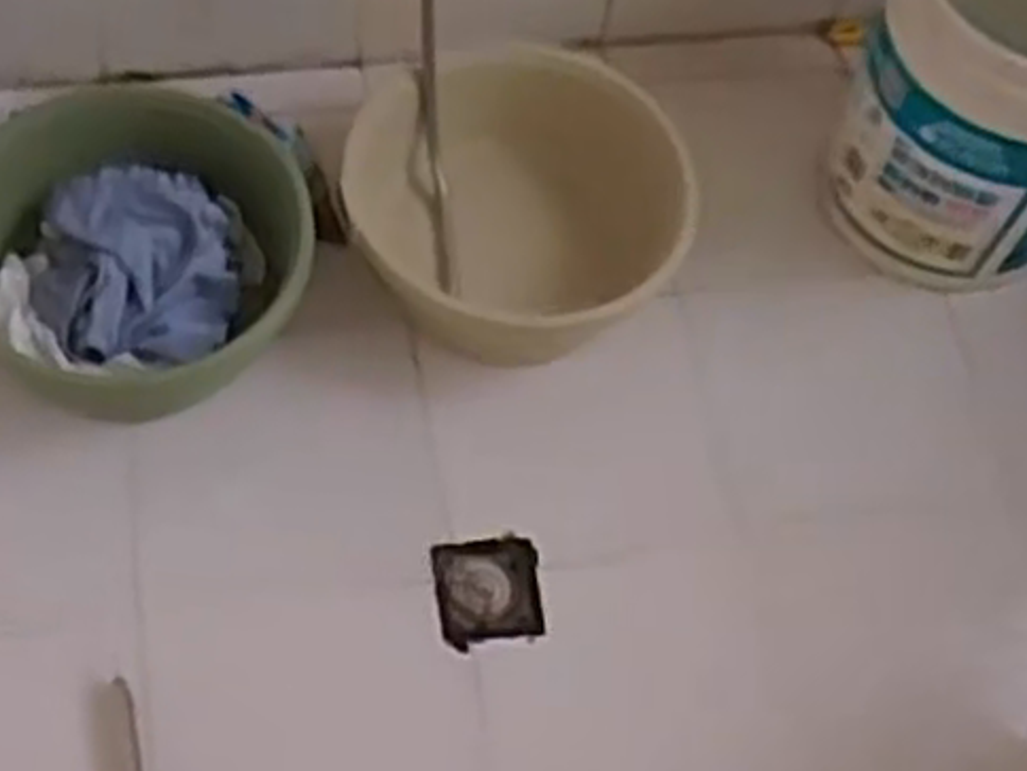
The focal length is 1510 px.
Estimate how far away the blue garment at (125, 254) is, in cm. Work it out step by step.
Edge pixels: (30, 276), (244, 276)
True span ≈ 21.5 cm
Span in pixels = 244 − 30 = 214 px
Distance = focal length × true span / span in pixels = 1510 × 21.5 / 214 = 151.7 cm
